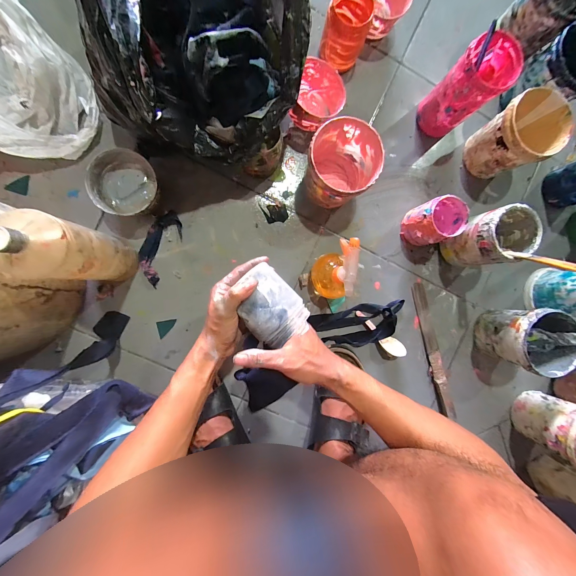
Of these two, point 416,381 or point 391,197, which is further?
point 391,197

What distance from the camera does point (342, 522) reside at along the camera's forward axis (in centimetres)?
31.4

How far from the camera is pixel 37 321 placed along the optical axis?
0.405m

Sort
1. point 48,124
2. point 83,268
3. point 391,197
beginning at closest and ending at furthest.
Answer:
point 83,268 → point 48,124 → point 391,197

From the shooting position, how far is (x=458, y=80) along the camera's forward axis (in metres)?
0.466

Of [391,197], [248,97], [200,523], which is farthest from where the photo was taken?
[391,197]

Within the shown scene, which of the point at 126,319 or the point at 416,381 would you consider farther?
the point at 416,381

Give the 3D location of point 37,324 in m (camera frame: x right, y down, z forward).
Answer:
(-0.398, 0.058, 0.410)

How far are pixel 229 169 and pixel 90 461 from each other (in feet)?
1.707

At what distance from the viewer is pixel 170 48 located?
0.383m

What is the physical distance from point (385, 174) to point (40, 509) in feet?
2.651

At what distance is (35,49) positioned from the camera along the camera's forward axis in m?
0.407

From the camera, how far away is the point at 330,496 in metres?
0.344

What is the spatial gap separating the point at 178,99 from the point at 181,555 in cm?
61.5

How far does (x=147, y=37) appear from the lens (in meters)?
0.362

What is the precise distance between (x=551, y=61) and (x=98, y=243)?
0.847 meters

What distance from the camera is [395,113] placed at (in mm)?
567

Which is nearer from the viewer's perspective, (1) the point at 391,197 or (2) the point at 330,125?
(2) the point at 330,125

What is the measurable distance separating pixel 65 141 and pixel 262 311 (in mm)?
496

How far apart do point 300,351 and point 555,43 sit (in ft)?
2.397

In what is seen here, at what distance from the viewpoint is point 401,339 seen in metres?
0.575

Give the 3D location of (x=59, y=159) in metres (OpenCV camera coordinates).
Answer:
(-0.429, -0.240, 0.483)

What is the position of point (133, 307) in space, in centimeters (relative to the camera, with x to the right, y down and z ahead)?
(-30.8, 3.8, 51.2)
